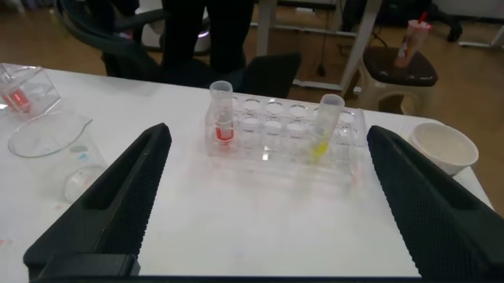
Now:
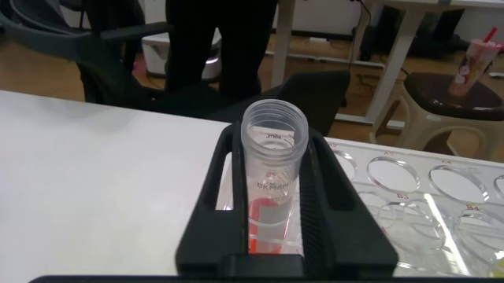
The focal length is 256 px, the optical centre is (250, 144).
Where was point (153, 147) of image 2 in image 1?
[172, 104]
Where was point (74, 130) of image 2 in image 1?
[127, 96]
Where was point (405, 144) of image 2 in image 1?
[359, 105]
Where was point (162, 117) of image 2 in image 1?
[175, 88]
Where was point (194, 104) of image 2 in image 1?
[189, 77]
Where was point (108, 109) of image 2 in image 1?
[142, 84]
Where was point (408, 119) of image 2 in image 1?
[362, 86]
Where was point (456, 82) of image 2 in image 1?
[399, 56]
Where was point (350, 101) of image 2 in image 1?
[329, 70]
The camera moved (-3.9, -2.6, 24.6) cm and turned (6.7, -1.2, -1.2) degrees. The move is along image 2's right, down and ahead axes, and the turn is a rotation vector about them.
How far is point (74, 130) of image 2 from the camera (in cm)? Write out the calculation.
Same point in image 1: (127, 96)
Lens distortion: small
Corrected for the turn = (127, 96) rotated by (-6.7, 1.2, 1.2) degrees = (136, 124)
Disparity in x = 136 − 74 = 62 px
Pixels from centre = 136 − 250 = -114 px
Depth = (focal length × move right − pixels from centre × move ahead) ÷ disparity = (256 × (-3.9) − (-114) × 24.6) ÷ 62 = (-998.4 − (-2804.4)) ÷ 62 = 1806 ÷ 62 = 29.1 cm
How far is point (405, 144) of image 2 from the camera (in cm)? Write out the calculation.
Same point in image 1: (359, 105)
Lens distortion: small
Corrected for the turn = (359, 105) rotated by (-6.7, 1.2, 1.2) degrees = (365, 137)
Disparity in x = 365 − 405 = -40 px
Pixels from centre = 365 − 250 = 115 px
Depth = (focal length × move right − pixels from centre × move ahead) ÷ disparity = (256 × (-3.9) − 115 × 24.6) ÷ (-40) = (-998.4 − 2829) ÷ (-40) = -3827.4 ÷ (-40) = 95.7 cm
